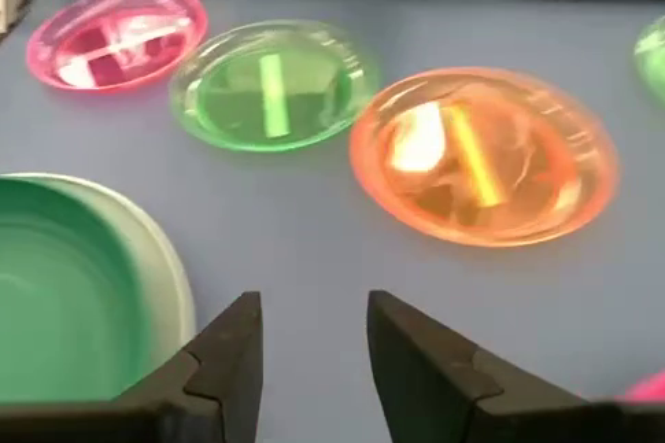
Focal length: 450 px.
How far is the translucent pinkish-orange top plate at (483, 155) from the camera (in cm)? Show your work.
True size ≈ 19.4 cm
Edges: (351, 157), (614, 157)
Size in the image = 614 − 351 = 263 px
Depth = focal length × true size ÷ size in the image = 450 × 19.4 ÷ 263 = 33.2 cm
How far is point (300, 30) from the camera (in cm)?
45.8
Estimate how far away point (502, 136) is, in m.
0.342
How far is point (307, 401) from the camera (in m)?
0.239
